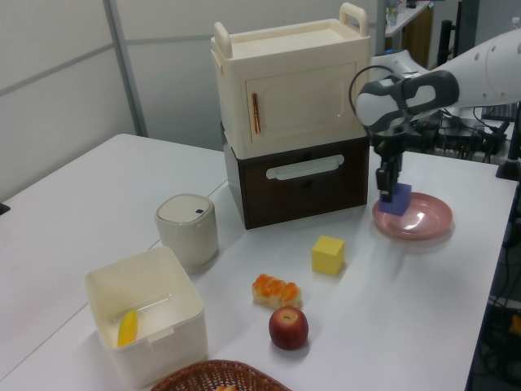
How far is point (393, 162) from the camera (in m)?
1.170
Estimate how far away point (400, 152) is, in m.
1.146
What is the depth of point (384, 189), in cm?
117.0
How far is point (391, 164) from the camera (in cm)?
117.1
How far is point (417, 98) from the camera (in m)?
0.872
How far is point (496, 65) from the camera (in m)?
0.743
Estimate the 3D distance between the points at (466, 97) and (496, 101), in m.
0.046
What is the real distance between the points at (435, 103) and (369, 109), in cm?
15.6
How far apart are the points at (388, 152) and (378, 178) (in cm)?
6.5
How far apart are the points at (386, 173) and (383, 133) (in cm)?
9.0
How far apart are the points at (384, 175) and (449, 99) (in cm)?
33.6
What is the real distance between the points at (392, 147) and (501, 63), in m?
0.411
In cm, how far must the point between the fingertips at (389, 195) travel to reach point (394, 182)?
3.6
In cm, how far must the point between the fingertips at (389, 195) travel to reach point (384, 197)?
4.3
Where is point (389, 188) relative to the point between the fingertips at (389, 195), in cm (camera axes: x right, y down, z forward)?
-1.4, -1.7, -5.5
